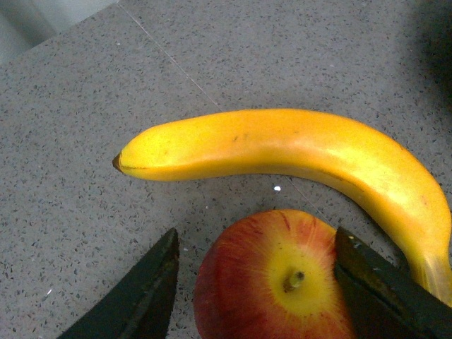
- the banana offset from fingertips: 4.3 centimeters to the right, 1.0 centimeters up, 5.1 centimeters forward
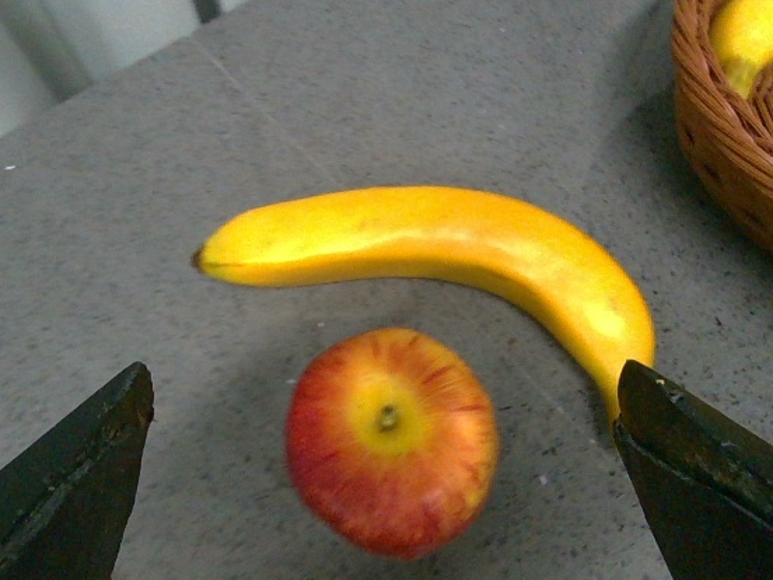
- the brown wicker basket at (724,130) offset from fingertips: 13.9 centimeters to the right, 0.6 centimeters up, 12.2 centimeters forward
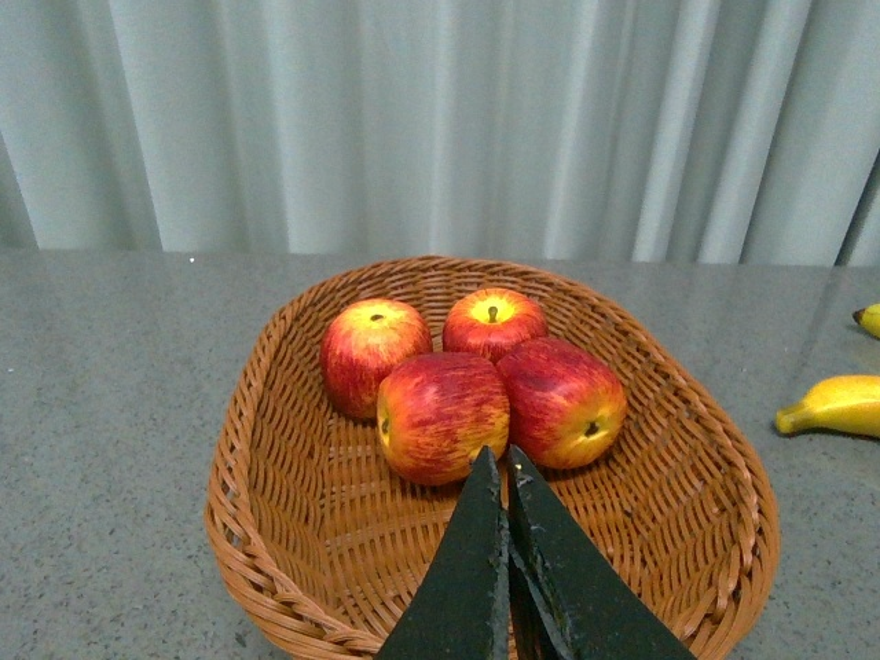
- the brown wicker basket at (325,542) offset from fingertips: 6.3 centimeters to the left, 14.5 centimeters down, 10.0 centimeters forward
